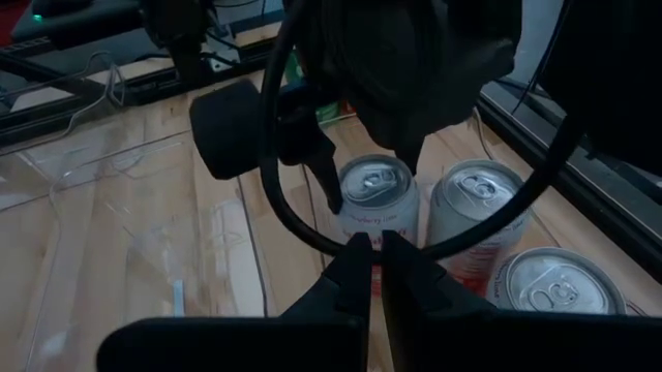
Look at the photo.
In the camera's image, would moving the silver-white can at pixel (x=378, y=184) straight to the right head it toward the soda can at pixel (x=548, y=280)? Yes
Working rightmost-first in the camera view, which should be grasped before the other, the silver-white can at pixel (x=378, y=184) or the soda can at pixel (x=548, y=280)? The soda can
